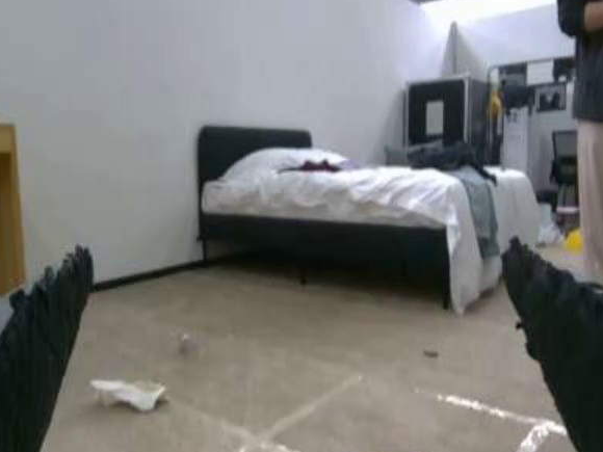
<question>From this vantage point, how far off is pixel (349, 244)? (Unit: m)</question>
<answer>3.16m</answer>
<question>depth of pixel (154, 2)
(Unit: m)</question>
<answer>3.55m</answer>
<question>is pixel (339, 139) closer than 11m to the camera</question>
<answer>yes</answer>
